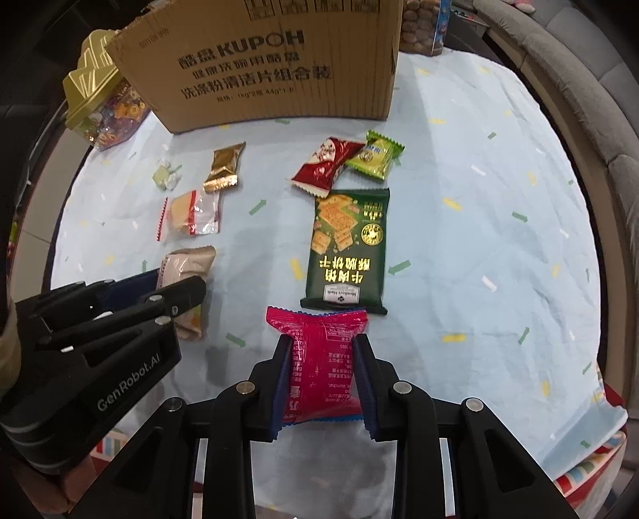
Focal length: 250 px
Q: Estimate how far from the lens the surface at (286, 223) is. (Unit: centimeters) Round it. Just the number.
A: 17
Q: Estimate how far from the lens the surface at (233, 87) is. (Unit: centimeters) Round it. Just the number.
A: 15
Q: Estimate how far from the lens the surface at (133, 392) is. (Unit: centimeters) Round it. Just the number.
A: 5
